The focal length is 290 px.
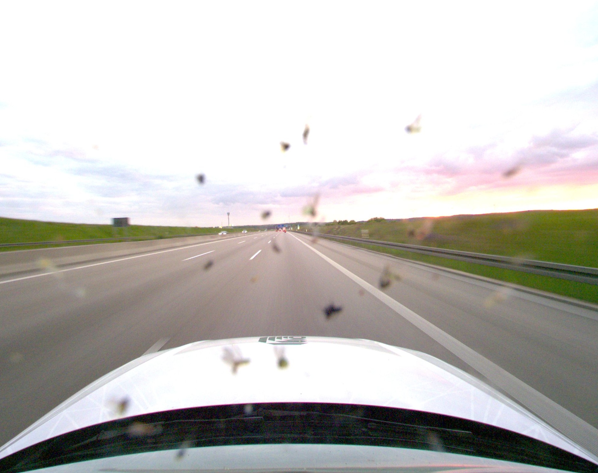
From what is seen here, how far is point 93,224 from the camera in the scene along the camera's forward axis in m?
53.0

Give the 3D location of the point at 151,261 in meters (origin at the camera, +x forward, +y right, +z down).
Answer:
(14.17, -7.48, 1.24)

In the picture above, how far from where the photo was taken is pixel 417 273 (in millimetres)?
9669

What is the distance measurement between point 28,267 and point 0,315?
7.55 meters

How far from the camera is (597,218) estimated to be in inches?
380

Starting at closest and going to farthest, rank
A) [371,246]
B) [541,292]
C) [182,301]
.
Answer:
[182,301], [541,292], [371,246]

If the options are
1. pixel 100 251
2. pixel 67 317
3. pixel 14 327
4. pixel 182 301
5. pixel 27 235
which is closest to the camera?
pixel 14 327

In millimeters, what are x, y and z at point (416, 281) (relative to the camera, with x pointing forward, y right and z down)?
(8269, 3183, 1214)

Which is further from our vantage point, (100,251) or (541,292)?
(100,251)

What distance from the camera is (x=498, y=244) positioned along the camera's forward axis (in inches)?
473

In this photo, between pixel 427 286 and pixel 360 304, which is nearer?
pixel 360 304

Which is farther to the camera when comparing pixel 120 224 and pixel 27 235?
pixel 120 224

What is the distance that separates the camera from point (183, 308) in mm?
5485

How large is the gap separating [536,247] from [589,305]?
5594mm

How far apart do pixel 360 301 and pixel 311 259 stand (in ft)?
27.3

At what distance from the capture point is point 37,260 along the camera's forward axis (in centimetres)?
1123

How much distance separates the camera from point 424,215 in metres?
21.5

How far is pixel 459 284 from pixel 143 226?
77.5 meters

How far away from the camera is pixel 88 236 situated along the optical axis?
45.9m

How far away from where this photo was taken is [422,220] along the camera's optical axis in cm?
2114

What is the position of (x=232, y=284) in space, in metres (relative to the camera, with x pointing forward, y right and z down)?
(8.07, -1.89, 1.31)

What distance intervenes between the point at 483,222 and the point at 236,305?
13.8 m

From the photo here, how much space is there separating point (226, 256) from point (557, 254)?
1401cm
